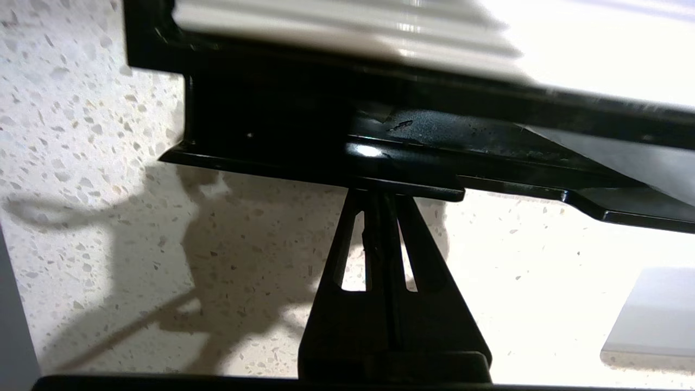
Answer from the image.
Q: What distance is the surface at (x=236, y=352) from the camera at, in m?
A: Roughly 0.193m.
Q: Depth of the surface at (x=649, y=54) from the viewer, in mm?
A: I'd estimate 78mm.
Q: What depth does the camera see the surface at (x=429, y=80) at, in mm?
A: Its depth is about 78mm.
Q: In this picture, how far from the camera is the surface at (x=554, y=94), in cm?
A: Around 8.0cm.
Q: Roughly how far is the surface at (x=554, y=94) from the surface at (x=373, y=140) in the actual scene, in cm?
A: Somewhere around 6.4cm.
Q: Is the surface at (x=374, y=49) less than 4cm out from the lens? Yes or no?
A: No.
